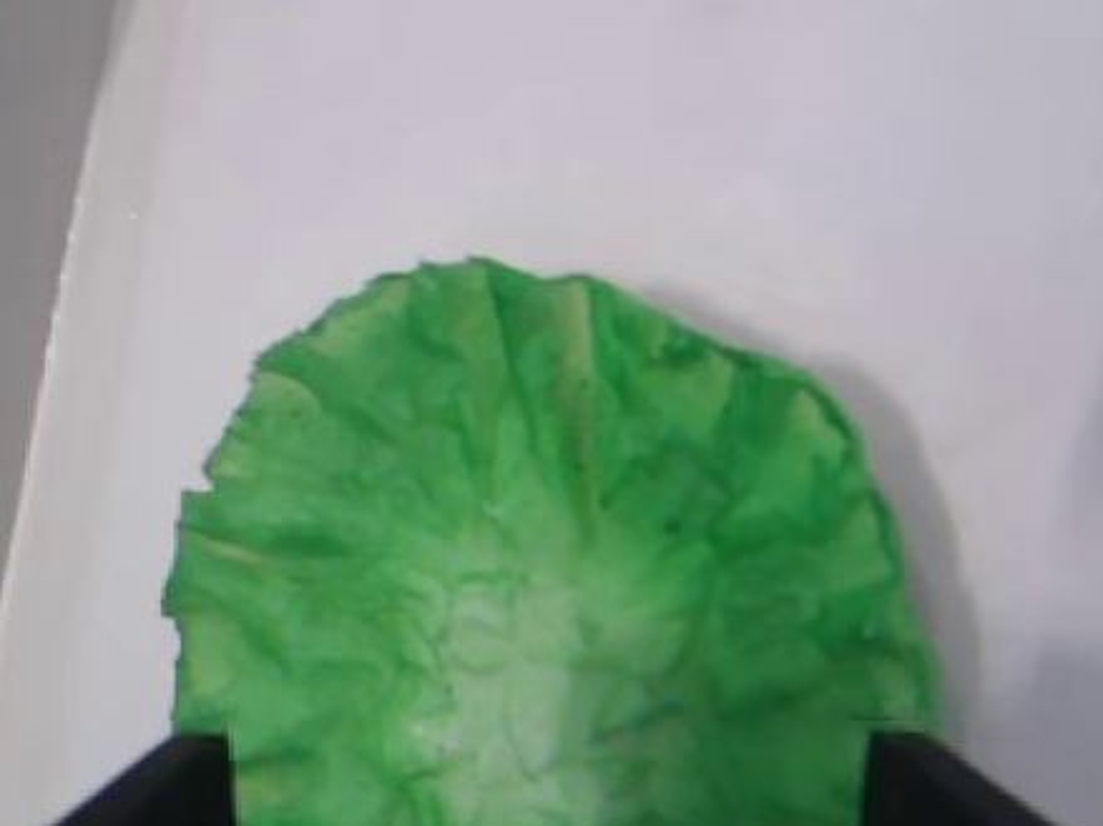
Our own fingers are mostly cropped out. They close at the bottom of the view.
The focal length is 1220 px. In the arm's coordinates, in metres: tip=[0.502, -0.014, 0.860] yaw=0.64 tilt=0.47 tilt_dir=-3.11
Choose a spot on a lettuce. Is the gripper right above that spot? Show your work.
Lettuce: pixel (543, 764)
Going straight down, the gripper lands at: (692, 698)
Error right in the picture ≈ -0.023 m
Error up in the picture ≈ -0.013 m
Picture right, in the arm's axes = (cos(yaw), sin(yaw)) = (cos(0.64), sin(0.64)) = (0.802, 0.597)
Picture up, in the arm's axes = (-sin(yaw), cos(yaw)) = (-0.597, 0.802)
Move = error right · picture right + error up · picture up = -0.023 · (0.802, 0.597) + (-0.013) · (-0.597, 0.802) = (-0.011, -0.024) m
Goal = tip + move = (0.502, -0.014) + (-0.011, -0.024) = (0.491, -0.038) m
Distance to move = √((-0.011)² + (-0.024)²) = 0.026 m
Lined up (within 0.02 m)? 0.026 ≥ 0.02, so no
